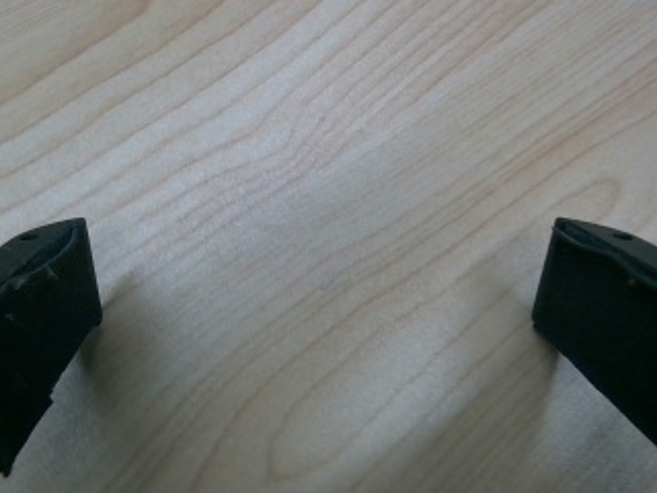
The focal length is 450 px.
Along the viewing direction, how far away is the spot at pixel <495, 124>? Measure in mm.
118 millimetres
How far away does the spot at pixel <382, 235> sit from the point where this was shot? Measure in mm.
103 millimetres
What's the depth to the spot at pixel <44, 181>? Measure in mm.
100 millimetres
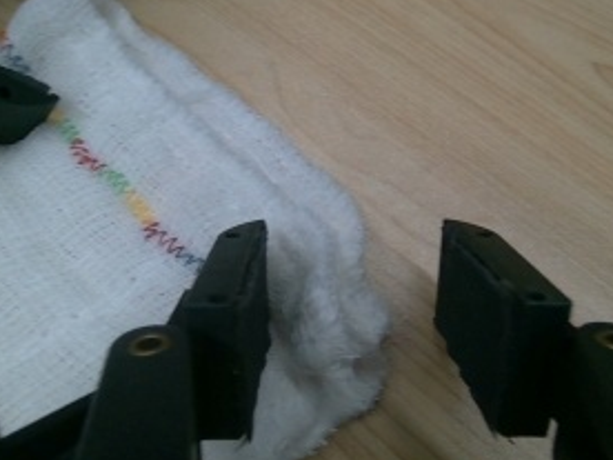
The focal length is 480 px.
Along the viewing direction, how far away is the spot at pixel <223, 350>? Measure in mm.
66 millimetres
How far away does the spot at pixel <358, 21> sit from the point where this was shot? Measure in mm.
148 millimetres
What's the depth to the spot at pixel <152, 172>? Measure in mm.
119 millimetres
